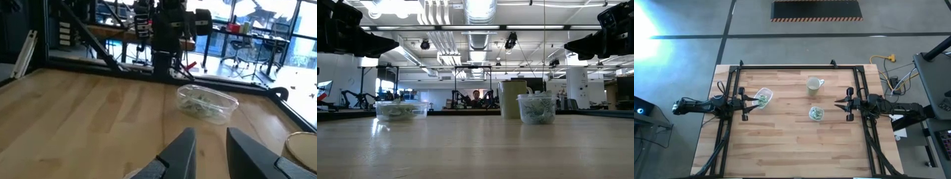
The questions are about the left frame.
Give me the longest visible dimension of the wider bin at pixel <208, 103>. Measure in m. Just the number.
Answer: 0.139
